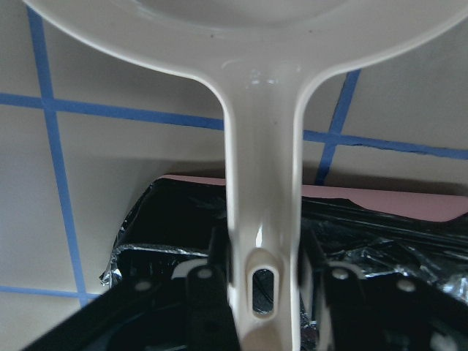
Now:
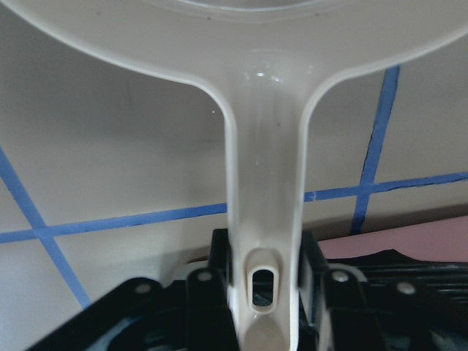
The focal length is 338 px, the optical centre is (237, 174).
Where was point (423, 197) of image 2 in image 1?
[383, 162]
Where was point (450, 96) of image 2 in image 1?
[414, 65]
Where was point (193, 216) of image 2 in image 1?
[179, 125]
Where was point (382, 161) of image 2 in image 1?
[350, 114]
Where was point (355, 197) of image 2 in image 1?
[323, 144]
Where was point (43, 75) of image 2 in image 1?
out of view
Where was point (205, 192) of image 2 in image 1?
[194, 102]
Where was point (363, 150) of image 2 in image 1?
[335, 97]
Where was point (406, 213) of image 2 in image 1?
[366, 176]
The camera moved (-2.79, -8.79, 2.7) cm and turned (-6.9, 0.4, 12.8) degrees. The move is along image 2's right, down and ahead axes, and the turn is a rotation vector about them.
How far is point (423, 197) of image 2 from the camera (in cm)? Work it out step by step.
In image 1: (383, 162)
Lens distortion: small
Without the rotation = (383, 162) rotated by (6.9, -0.4, -12.8) degrees = (372, 89)
Shift in y = 89 − 197 = -108 px
Pixels from centre = 89 − 174 = -85 px
Depth = (focal length × move down − pixels from centre × move ahead) / shift = (338 × (-8.79) − (-85) × 2.7) / (-108) = (-2971.02 − (-229.5)) / (-108) = -2741.52 / (-108) = 25.4 cm
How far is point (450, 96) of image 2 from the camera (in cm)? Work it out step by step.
In image 1: (414, 65)
Lens distortion: small
Without the rotation = (414, 65) rotated by (6.9, -0.4, -12.8) degrees = (386, -20)
Shift in y = -20 − 96 = -116 px
Pixels from centre = -20 − 174 = -194 px
Depth = (focal length × move down − pixels from centre × move ahead) / shift = (338 × (-8.79) − (-194) × 2.7) / (-116) = (-2971.02 − (-523.8)) / (-116) = -2447.22 / (-116) = 21.1 cm
